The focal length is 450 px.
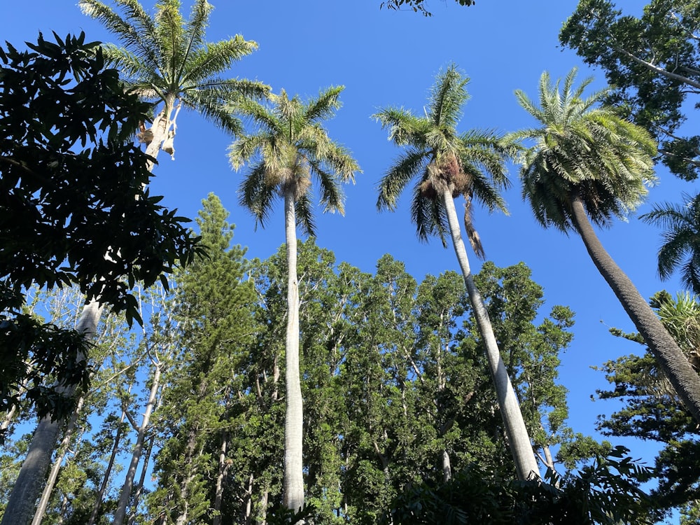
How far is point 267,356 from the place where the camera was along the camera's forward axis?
22500 millimetres

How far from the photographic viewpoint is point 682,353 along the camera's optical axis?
984 cm

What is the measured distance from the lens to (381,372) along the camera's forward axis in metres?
21.3

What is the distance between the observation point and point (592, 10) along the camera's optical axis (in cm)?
1595

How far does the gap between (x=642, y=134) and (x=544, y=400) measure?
466 inches

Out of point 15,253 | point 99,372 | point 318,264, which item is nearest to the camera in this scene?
point 15,253

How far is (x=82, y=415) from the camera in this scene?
60.0 feet

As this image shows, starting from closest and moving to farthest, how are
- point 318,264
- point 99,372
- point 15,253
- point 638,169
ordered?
point 15,253 < point 638,169 < point 99,372 < point 318,264

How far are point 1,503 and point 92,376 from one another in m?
12.9

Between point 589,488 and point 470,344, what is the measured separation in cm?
1855

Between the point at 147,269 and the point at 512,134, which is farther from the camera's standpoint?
the point at 512,134

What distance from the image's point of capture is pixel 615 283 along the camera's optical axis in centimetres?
1176

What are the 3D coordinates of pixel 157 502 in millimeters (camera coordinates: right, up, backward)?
(-5512, -6852, -12781)

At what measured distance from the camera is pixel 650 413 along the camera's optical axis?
18.7 metres

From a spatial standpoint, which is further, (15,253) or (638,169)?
(638,169)

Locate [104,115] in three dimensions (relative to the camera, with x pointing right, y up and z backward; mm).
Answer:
(-1862, 1118, -3395)

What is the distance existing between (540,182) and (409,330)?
11411 mm

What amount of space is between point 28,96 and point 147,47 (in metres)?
9.96

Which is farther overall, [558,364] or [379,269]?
[379,269]

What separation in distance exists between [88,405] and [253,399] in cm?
656

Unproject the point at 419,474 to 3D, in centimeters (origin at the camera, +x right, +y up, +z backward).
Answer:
(301, -915, -1933)

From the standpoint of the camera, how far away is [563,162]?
13883 millimetres

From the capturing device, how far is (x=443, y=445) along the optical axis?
19.3 metres
